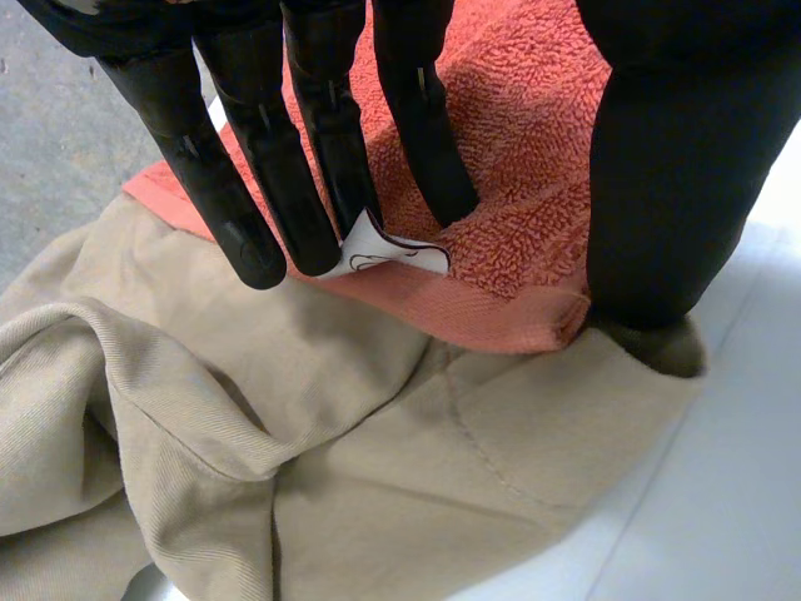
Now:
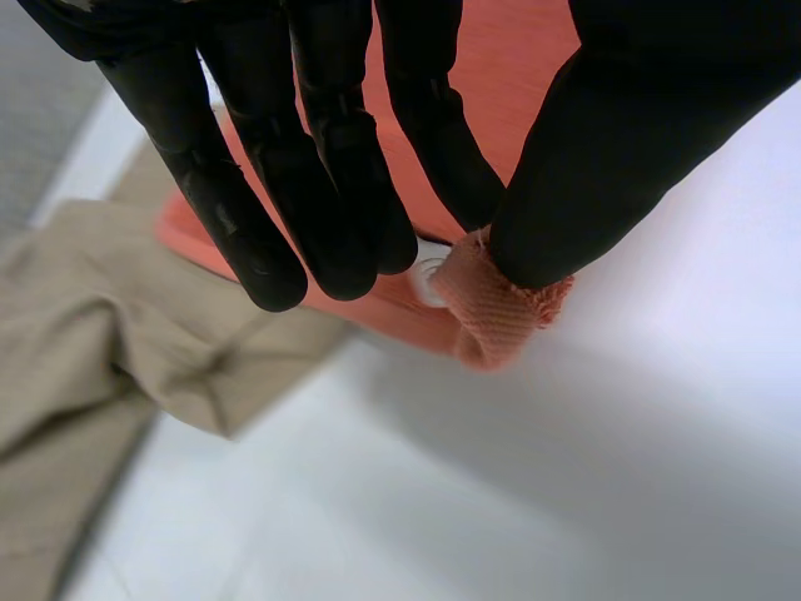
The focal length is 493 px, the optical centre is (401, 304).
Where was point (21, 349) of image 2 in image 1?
out of view
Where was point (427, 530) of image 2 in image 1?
out of view
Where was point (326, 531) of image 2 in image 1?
out of view
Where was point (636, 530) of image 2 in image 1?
out of view
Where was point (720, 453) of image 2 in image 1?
out of view
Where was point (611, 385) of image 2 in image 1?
out of view
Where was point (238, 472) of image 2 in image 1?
out of view
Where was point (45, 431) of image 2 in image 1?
out of view
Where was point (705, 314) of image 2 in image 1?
out of view
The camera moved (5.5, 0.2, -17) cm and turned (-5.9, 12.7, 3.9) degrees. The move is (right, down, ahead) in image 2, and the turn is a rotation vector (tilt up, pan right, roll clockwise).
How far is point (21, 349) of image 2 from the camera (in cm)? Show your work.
Same point in image 1: out of view, so can't triangulate
Depth by eye ≈ 28.6 cm
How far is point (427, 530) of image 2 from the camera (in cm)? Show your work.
Same point in image 1: out of view, so can't triangulate
Depth by eye ≈ 21.8 cm
